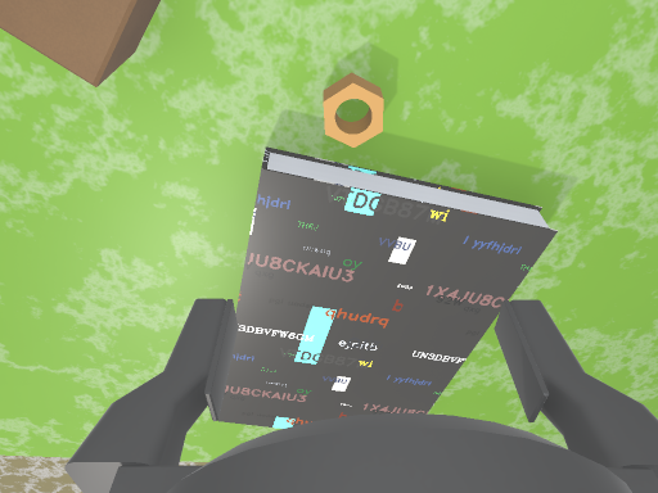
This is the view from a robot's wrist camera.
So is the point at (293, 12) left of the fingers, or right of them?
left

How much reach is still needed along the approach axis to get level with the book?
0.098 m

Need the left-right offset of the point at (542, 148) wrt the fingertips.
0.095 m to the right

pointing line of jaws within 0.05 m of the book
no

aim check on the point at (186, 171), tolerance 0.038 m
no

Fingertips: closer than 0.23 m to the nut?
yes

